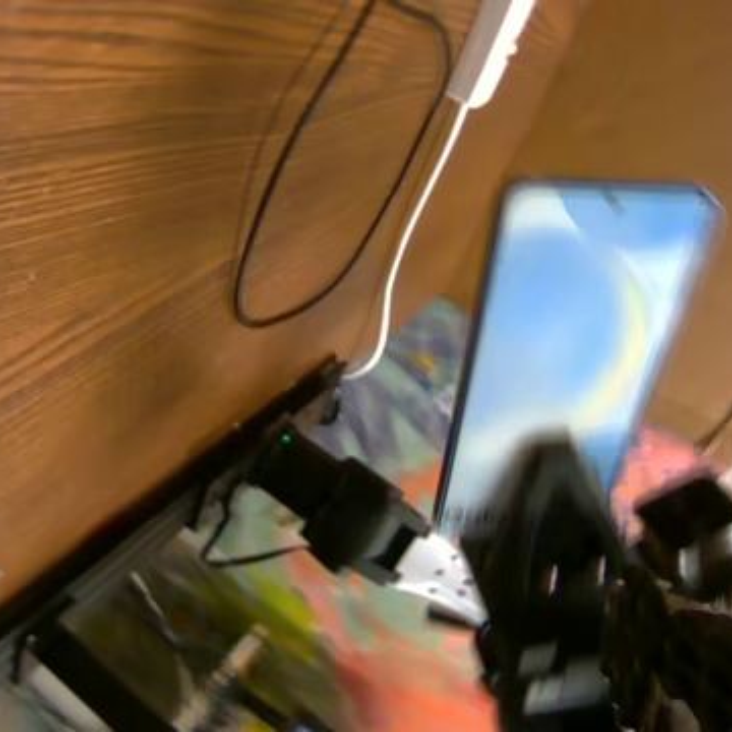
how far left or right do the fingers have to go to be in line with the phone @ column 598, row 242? 3.9 in right.
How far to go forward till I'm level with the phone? Roughly 5.8 in.
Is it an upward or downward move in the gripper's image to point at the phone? Up.
